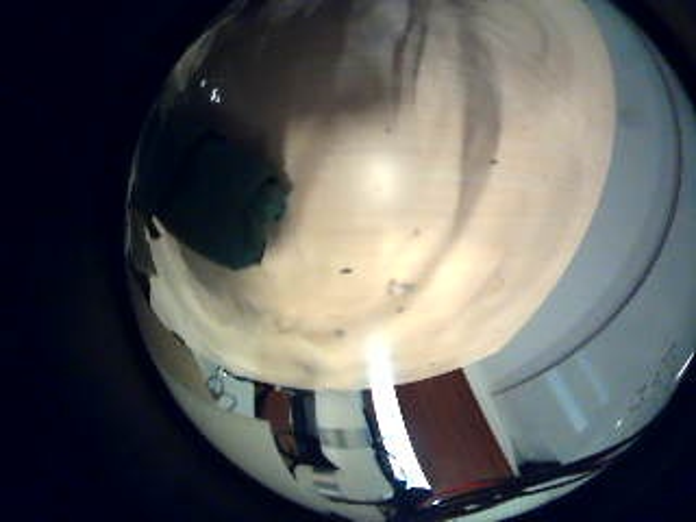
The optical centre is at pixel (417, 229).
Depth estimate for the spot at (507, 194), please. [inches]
Approx. 2.8 in
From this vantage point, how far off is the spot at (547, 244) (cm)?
Approx. 10.7 cm
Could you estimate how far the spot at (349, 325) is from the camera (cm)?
Approx. 8.7 cm
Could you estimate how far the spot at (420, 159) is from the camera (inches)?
Approx. 2.1 in
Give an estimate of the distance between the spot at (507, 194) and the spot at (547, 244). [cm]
Approx. 7.4 cm
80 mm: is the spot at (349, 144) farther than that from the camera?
No
